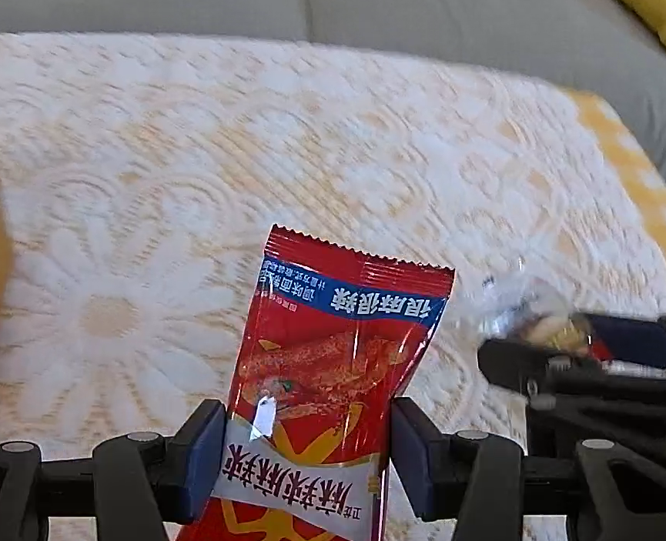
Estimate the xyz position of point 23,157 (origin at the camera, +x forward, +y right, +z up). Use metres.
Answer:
(0.366, -0.222, 0.082)

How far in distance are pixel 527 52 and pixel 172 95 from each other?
1.416 feet

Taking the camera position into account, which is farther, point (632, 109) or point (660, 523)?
point (632, 109)

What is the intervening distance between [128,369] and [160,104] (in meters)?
0.235

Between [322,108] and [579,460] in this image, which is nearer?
[579,460]

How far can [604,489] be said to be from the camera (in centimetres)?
7.7

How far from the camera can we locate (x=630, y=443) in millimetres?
116

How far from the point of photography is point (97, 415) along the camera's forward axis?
26.8 centimetres

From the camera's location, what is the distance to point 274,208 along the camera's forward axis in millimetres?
381

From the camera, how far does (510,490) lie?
0.265ft

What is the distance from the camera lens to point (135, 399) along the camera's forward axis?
27.8 cm

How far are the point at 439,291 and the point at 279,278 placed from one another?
0.047m

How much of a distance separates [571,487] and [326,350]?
8.4cm

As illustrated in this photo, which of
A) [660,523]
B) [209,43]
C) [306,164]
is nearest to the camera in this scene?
[660,523]

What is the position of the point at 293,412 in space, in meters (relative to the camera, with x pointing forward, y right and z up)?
(0.148, -0.010, -0.038)

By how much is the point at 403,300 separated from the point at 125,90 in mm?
364

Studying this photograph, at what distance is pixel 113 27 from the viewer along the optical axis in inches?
20.00

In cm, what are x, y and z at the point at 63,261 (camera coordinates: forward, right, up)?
(32.1, -16.3, 0.6)

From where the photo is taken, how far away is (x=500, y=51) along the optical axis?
0.620m

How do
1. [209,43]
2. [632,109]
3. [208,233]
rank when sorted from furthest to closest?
[632,109] > [209,43] > [208,233]

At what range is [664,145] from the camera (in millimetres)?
708

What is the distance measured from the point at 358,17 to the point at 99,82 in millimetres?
315

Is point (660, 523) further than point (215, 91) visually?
No
